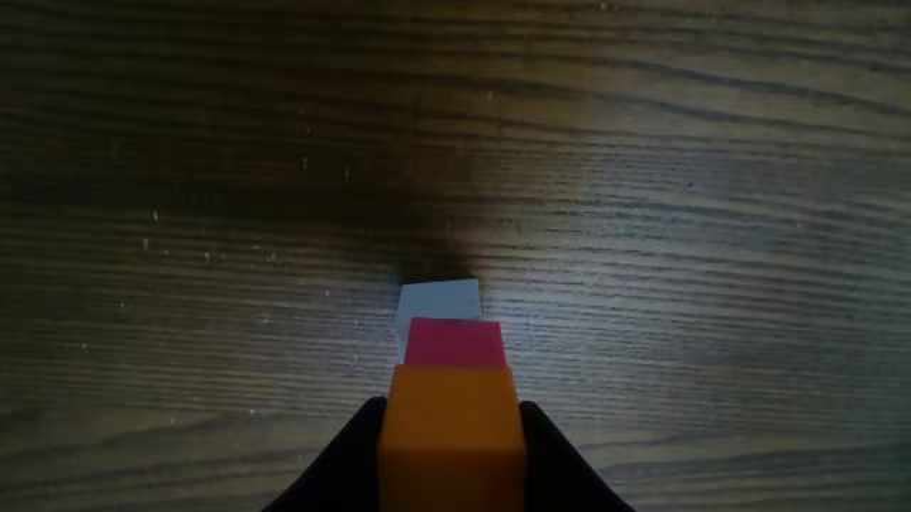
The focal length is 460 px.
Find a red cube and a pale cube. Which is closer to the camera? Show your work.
Red cube: at (456, 343), depth ≈ 12.2 cm
Pale cube: at (437, 300), depth ≈ 15.1 cm
Compare the depths: 12.2 < 15.1
Answer: red cube
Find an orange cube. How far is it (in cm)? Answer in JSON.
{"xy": [451, 418], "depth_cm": 8.3}
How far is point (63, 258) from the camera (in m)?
0.155
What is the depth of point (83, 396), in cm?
17.4
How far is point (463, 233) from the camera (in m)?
0.151
